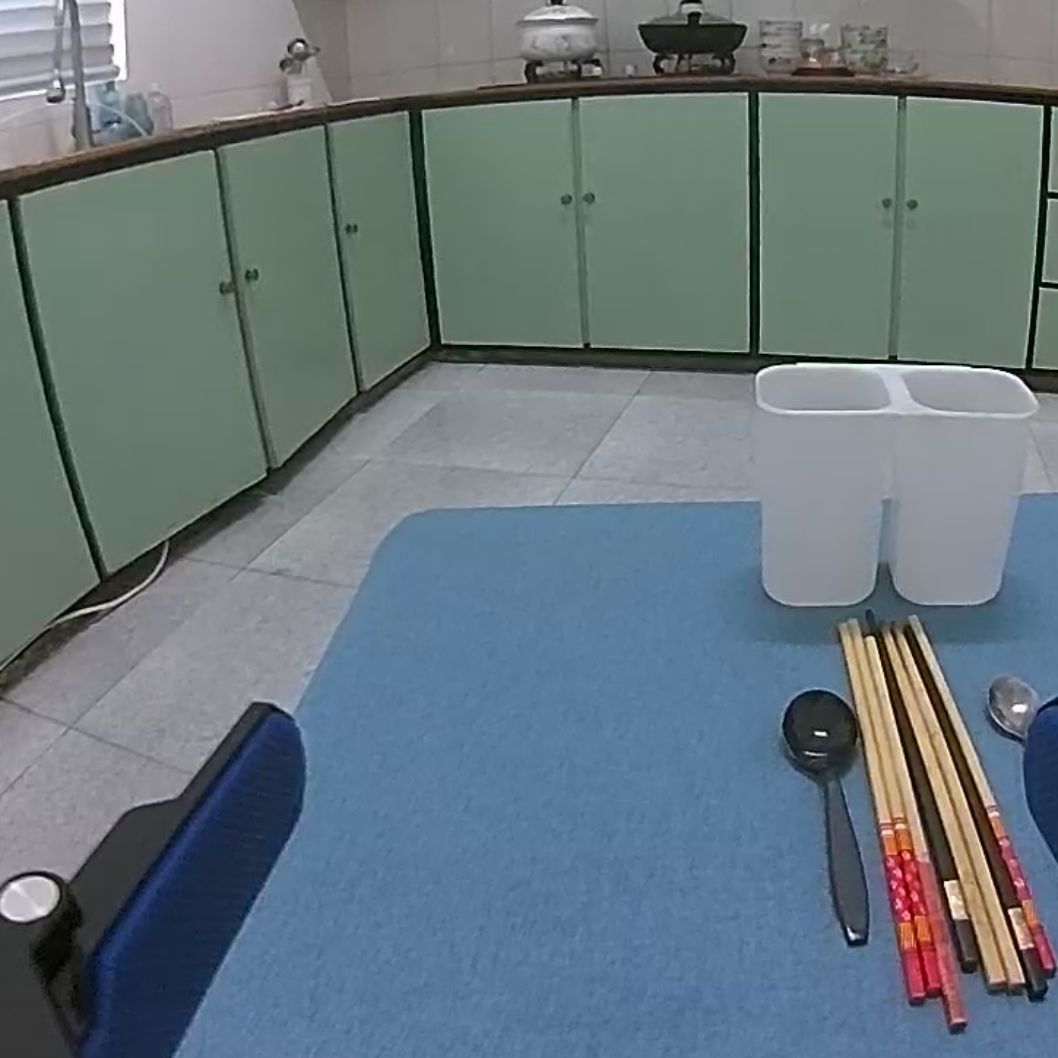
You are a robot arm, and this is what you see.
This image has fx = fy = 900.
> How far is the metal spoon at (x=1009, y=696) to the black spoon at (x=821, y=729), in millimetres?
101 mm
> Guess how far the metal spoon at (x=1009, y=696) is from the lens. Give it in millimetres.
411 mm
> From end to end, how long is the white two-cell holder at (x=821, y=439), in millimetres?
137 mm
> Find the distance between the white two-cell holder at (x=821, y=439) and the camera. Give it in millimetres.
449 mm
> Please work out how wide the white two-cell holder at (x=821, y=439) is. Give it in millimetres.
68 mm
